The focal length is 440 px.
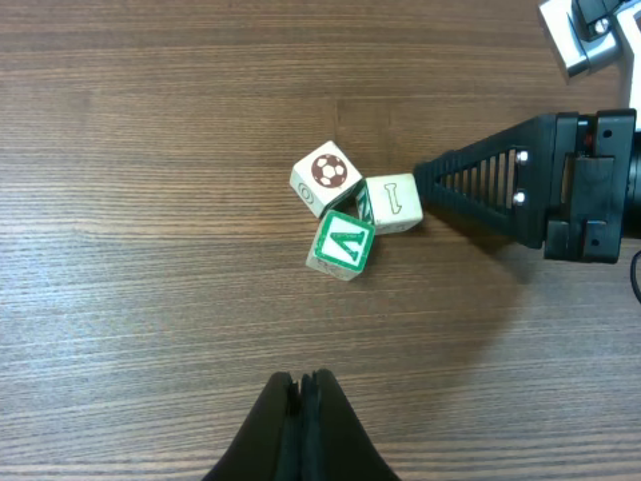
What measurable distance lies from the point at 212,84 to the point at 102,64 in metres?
0.074

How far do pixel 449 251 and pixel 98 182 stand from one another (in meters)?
0.227

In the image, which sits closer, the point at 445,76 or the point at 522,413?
the point at 522,413

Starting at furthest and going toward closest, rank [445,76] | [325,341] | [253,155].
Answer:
[445,76]
[253,155]
[325,341]

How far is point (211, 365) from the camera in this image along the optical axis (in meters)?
0.246

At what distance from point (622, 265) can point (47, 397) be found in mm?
373

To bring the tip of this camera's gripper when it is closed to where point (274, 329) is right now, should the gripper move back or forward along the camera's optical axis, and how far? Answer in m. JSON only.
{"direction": "forward", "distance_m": 0.162}

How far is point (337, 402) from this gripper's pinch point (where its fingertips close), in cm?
2.2

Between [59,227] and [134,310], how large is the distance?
0.223 feet

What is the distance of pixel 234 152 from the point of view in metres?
0.280

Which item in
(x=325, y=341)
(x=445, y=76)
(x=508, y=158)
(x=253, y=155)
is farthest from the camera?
(x=445, y=76)

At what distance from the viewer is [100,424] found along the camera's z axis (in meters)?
0.230

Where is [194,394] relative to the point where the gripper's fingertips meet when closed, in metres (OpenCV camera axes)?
(-0.067, 0.053, 0.146)

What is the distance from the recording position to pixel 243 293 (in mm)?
259

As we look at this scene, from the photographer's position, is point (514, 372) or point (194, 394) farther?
point (514, 372)

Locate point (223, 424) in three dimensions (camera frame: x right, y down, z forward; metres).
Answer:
(-0.054, 0.103, 0.240)

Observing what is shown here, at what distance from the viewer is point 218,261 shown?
0.262 meters

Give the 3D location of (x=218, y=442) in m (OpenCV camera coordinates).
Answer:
(-0.057, 0.112, 0.237)

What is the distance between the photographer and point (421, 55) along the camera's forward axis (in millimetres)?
322

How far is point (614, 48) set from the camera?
198 mm

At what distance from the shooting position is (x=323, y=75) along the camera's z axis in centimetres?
30.5

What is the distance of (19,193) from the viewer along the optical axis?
252 millimetres

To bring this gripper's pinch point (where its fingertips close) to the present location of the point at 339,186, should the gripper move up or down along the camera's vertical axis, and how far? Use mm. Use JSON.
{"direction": "up", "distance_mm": 65}

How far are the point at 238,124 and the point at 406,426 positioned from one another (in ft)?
0.708

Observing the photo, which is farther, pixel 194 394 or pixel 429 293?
pixel 429 293

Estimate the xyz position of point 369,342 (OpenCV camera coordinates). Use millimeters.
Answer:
(29, 62, 264)

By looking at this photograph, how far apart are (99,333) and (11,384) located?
0.051m
